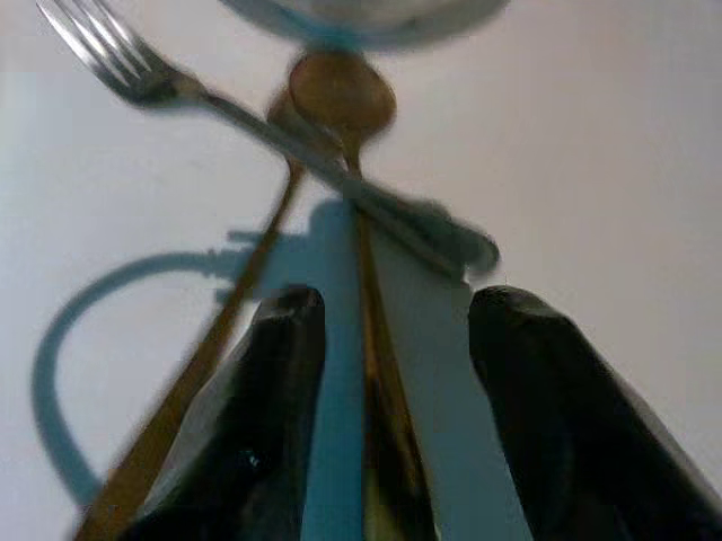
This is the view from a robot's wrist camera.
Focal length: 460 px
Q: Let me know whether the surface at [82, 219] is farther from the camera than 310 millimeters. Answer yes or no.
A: no
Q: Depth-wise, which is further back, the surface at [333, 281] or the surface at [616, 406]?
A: the surface at [333, 281]
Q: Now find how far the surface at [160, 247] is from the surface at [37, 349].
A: around 41 millimeters
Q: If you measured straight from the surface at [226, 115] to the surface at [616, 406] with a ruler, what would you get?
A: around 147 millimeters
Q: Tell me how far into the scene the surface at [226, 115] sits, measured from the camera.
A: around 160 millimeters
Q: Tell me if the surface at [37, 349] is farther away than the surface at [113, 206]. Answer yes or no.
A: no
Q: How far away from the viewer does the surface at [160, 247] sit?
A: around 135 millimeters
